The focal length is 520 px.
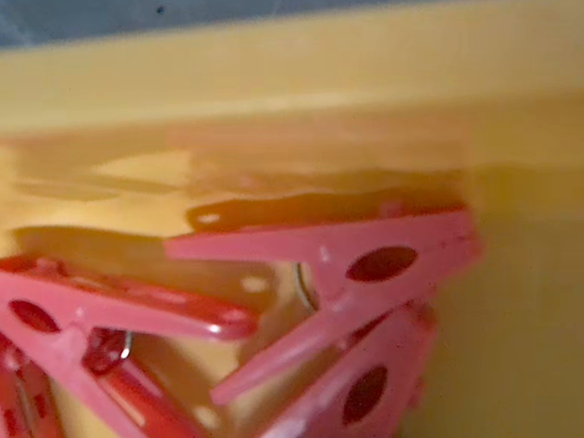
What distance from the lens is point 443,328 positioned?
9.1 centimetres

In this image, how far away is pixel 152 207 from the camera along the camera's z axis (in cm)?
10.2

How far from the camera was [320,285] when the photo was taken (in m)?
0.09

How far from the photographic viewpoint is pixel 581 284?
84 mm

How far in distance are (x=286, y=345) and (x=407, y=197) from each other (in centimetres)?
3.2

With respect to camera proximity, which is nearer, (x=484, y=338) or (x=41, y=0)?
(x=484, y=338)

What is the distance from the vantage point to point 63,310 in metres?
0.10

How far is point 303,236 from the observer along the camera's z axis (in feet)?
0.29

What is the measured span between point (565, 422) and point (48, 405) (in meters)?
0.10

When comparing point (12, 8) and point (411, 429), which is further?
point (12, 8)

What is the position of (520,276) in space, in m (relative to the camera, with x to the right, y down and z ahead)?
(0.039, 0.009, 0.087)

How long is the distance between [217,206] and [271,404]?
0.04 m

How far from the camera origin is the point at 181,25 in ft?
0.34

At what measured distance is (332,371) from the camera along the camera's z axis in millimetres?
90

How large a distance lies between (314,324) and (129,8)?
0.07 meters

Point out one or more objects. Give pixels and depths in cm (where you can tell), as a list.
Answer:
- storage box (295, 82)
- red clothespin (384, 364): 8.8 cm
- red clothespins (52, 321): 10.6 cm

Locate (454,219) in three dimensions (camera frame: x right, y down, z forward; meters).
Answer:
(0.027, 0.000, 0.083)

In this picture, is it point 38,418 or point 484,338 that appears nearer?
point 484,338
